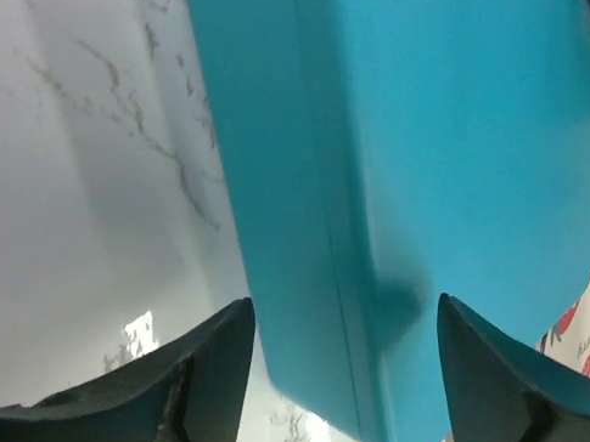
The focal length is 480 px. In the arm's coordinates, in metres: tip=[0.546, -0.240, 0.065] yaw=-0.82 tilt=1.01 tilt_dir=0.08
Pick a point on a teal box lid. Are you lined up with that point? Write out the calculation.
Teal box lid: at (406, 100)
Spot straight below the gripper: (342, 306)
Offset right in the image: about 0.004 m
Offset up in the image: about 0.060 m
Image right, in the arm's axes = (cos(yaw), sin(yaw)) = (cos(-0.82), sin(-0.82)) = (0.682, -0.731)
Image up, in the arm's axes = (-sin(yaw), cos(yaw)) = (0.731, 0.682)
Move = offset right * image right + offset up * image up = 0.004 * (0.682, -0.731) + 0.060 * (0.731, 0.682) = (0.047, 0.038) m
New position = tip + move = (0.546, -0.240) + (0.047, 0.038) = (0.593, -0.202) m
Length of the move = sqrt(0.047^2 + 0.038^2) = 0.060 m
Lined up (within 0.02 m)? 0.060 >= 0.02, so no
